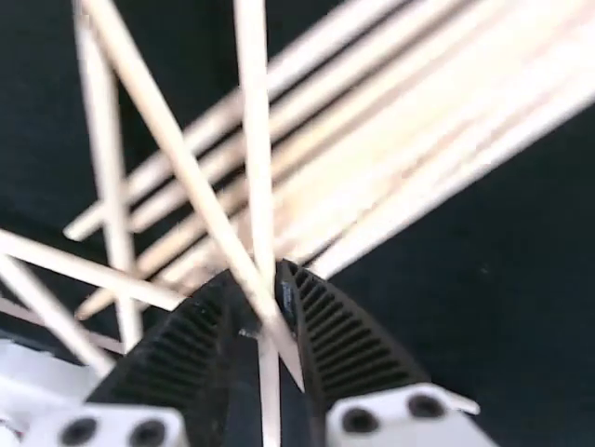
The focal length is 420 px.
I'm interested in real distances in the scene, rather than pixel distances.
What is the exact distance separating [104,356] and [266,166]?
0.093 meters

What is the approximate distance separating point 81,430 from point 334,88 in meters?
0.089

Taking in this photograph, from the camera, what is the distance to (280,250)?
0.127m

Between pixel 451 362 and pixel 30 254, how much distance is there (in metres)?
0.139

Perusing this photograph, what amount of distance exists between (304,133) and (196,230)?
4.3 cm

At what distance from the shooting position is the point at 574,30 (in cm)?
9.8

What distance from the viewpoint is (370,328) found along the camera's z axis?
96 millimetres

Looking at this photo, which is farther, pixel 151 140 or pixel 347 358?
pixel 151 140

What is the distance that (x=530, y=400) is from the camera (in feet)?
0.505

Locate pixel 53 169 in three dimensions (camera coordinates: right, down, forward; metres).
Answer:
(-0.066, -0.013, 0.117)

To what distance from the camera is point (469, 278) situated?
130 mm

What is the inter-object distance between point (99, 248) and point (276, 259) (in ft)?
0.177

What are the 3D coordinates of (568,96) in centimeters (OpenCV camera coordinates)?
(6.8, -3.0, 10.5)

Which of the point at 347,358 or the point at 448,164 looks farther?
the point at 448,164

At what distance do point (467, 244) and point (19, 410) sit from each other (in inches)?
6.02

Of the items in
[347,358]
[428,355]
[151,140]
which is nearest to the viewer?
[347,358]

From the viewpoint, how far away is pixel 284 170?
11.5 cm

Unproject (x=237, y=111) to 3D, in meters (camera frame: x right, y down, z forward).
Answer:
(-0.014, -0.027, 0.108)

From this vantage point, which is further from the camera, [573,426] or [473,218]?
[573,426]

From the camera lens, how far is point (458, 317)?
0.450ft

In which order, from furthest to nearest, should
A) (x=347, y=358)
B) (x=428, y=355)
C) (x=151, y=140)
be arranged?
(x=428, y=355) > (x=151, y=140) > (x=347, y=358)

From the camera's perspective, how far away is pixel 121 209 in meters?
0.120

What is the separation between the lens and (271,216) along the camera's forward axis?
0.116m
